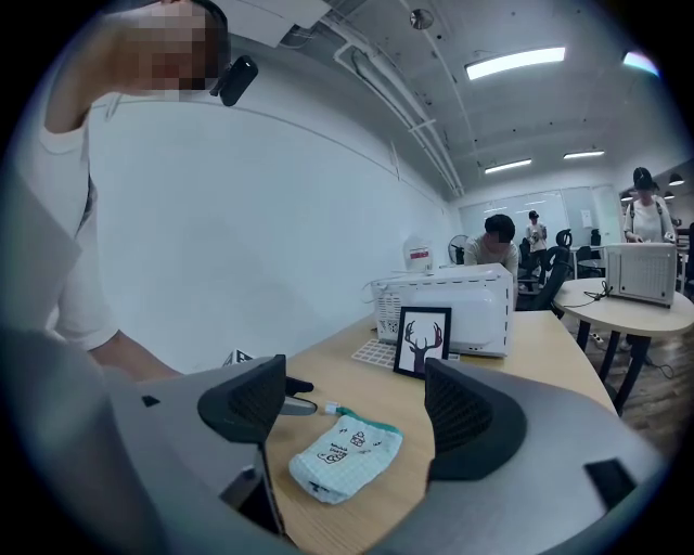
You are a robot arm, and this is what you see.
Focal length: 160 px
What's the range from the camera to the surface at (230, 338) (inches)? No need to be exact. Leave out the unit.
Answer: 24
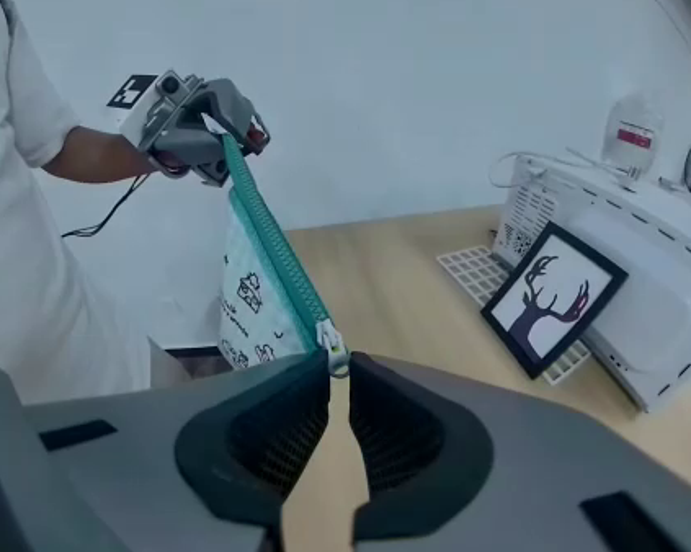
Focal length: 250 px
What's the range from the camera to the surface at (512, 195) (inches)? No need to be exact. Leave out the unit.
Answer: 18
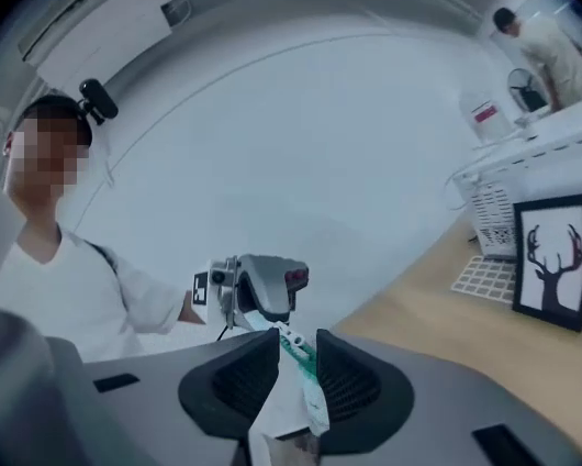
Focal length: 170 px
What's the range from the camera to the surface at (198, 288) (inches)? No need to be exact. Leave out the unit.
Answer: 9
